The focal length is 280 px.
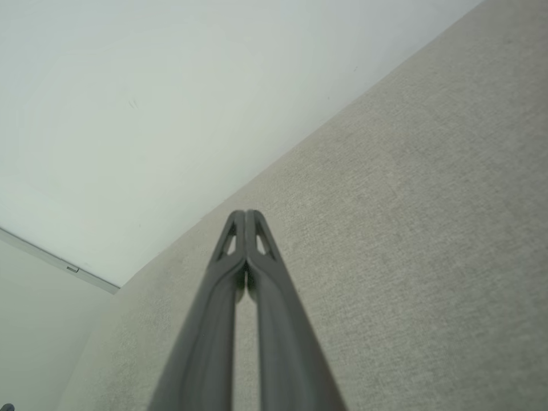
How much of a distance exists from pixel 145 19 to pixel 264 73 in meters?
0.248

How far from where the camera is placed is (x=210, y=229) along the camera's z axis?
1.612ft

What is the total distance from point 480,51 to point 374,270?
10.08 inches

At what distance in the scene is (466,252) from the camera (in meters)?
0.189

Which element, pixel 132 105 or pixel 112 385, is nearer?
pixel 112 385

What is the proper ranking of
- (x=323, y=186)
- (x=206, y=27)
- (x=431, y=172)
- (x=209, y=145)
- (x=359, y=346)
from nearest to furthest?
(x=359, y=346), (x=431, y=172), (x=323, y=186), (x=206, y=27), (x=209, y=145)

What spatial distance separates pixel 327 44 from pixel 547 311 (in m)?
0.529

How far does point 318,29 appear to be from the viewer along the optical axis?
1.709 feet

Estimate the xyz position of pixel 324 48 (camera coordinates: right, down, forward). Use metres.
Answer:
(0.095, -0.300, 0.540)

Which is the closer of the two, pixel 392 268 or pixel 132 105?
pixel 392 268

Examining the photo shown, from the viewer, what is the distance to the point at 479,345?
16.0 centimetres

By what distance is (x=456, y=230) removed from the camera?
20.1 centimetres

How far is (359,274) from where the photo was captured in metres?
0.228

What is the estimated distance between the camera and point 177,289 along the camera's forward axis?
0.428 m

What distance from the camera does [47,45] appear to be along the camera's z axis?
20.06 inches

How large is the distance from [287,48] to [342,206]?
0.395 m

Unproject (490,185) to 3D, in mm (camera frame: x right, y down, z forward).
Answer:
(147, -14, 204)

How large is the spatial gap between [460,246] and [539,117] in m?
0.111

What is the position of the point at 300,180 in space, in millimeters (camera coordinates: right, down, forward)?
(34, -34, 378)

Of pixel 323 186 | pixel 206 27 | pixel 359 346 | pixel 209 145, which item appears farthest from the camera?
pixel 209 145

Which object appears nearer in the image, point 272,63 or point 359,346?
point 359,346

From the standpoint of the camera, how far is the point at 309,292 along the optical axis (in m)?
0.249
